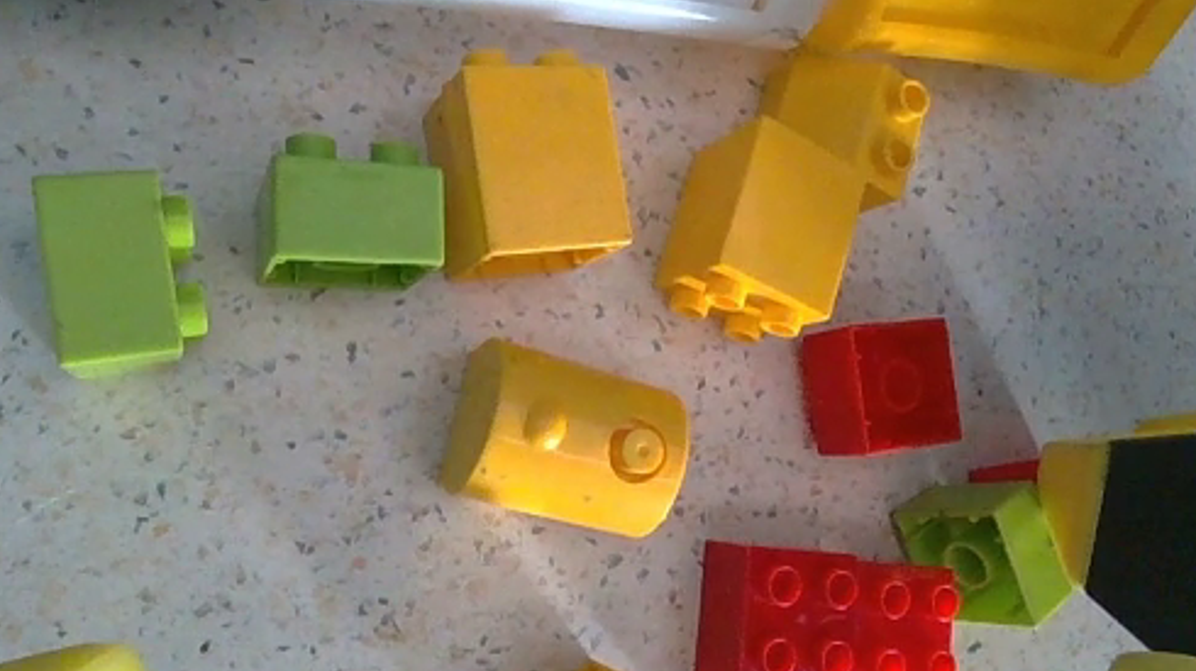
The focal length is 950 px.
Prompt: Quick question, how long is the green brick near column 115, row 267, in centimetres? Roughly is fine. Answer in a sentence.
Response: The longest side of the green brick near column 115, row 267 is approximately 3cm.

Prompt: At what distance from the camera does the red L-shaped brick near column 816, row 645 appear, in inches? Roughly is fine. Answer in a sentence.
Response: In camera coordinates, the red L-shaped brick near column 816, row 645 has a depth of 9in.

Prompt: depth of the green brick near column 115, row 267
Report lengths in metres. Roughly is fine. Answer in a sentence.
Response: The camera is separated from the green brick near column 115, row 267 by 0.16m.

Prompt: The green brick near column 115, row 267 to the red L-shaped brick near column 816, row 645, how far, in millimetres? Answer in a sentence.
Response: The distance of the green brick near column 115, row 267 from the red L-shaped brick near column 816, row 645 is about 167mm.

